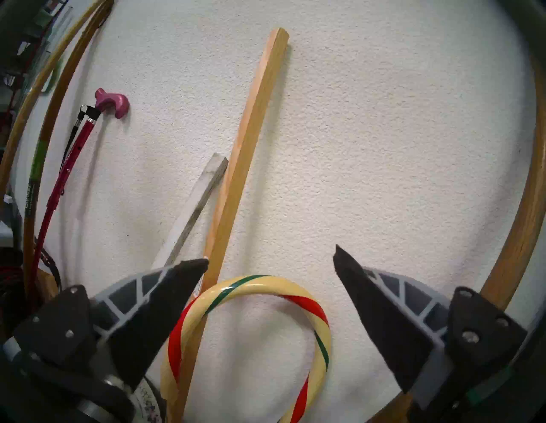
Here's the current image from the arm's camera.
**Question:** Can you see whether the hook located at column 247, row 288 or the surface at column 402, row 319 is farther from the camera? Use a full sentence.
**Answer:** Comparing the surface at column 402, row 319 and the hook located at column 247, row 288, the more distant object is the hook located at column 247, row 288.

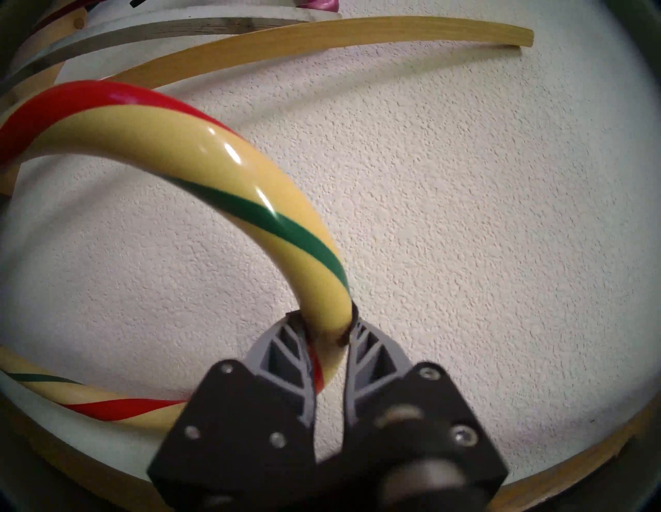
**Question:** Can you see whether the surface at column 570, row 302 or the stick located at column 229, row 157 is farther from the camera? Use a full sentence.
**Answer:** Comparing the stick located at column 229, row 157 and the surface at column 570, row 302, the more distant object is the surface at column 570, row 302.

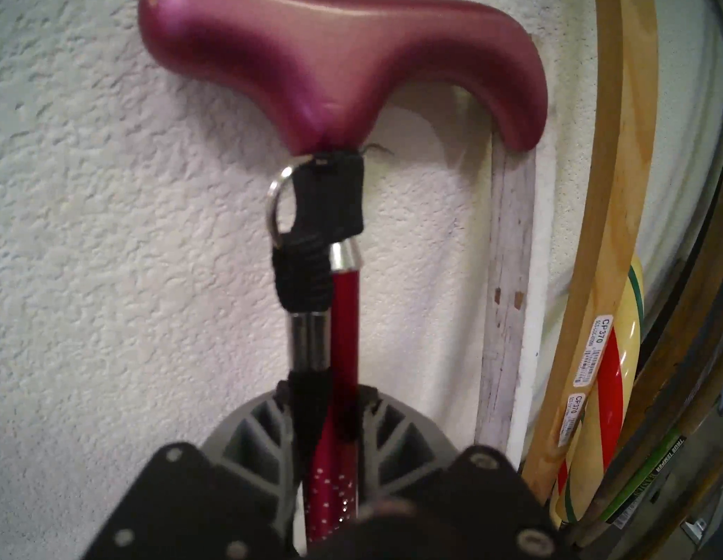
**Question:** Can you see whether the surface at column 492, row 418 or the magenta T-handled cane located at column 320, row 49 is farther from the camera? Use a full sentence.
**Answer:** Comparing the magenta T-handled cane located at column 320, row 49 and the surface at column 492, row 418, the more distant object is the surface at column 492, row 418.

